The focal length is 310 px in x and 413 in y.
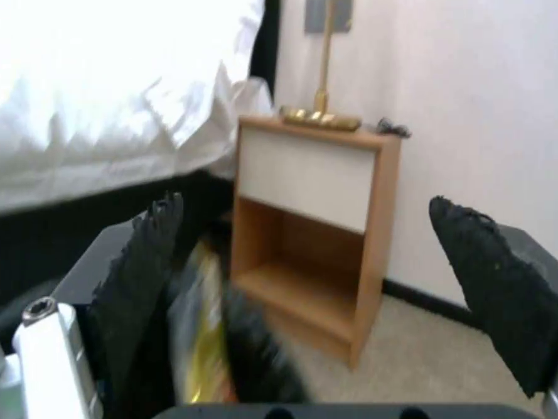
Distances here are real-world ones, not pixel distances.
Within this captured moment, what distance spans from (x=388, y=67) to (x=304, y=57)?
314mm

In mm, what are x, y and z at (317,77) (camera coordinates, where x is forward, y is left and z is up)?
(1130, -145, 369)

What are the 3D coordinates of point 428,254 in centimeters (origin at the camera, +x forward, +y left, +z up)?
(101.6, -50.2, -11.4)

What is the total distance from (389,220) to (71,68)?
840mm

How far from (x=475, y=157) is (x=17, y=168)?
110.0 cm

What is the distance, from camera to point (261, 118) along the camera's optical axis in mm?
865

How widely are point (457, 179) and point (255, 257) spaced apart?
0.67 metres

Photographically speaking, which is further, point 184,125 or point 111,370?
point 184,125

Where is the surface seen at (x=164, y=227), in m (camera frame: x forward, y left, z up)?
(0.107, 0.040, -0.005)

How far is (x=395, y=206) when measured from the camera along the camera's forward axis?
104.9 centimetres

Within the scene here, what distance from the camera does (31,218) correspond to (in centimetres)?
51.9

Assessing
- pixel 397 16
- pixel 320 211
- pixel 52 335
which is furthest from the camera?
pixel 397 16

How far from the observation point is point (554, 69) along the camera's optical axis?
2.656 ft

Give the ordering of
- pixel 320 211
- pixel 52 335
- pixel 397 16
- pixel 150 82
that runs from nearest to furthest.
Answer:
pixel 52 335 < pixel 150 82 < pixel 320 211 < pixel 397 16

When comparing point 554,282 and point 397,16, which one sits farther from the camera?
point 397,16

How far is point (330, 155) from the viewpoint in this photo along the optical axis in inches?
28.57

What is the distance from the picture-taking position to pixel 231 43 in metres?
0.99

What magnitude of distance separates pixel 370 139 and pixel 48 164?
0.61m

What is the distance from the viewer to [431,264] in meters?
1.01

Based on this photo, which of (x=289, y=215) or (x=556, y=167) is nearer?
(x=556, y=167)

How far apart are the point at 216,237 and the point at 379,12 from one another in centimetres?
92.7

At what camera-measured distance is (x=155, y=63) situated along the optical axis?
64.0 centimetres

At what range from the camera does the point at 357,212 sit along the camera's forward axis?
0.72 metres
